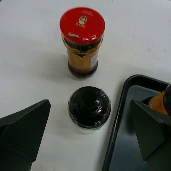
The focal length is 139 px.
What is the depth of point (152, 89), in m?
0.316
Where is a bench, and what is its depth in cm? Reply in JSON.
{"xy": [25, 56], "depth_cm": 32.4}
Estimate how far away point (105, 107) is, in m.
0.181
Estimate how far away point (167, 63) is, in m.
0.346
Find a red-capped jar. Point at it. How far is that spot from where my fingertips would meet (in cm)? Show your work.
Where the fingertips would meet: pixel (89, 102), depth ≈ 14.9 cm
Red-capped jar: pixel (82, 38), depth ≈ 19.0 cm
Ahead = object depth - fingertip depth = 19.0 - 14.9 = 4.1 cm
Right of the fingertips ≈ -1.1 cm
Down from the fingertips ≈ -8.3 cm
Total distance = √(ahead² + right² + down²) = √(4.1² + (-1.1)² + (-8.3)²) = 9.3 cm
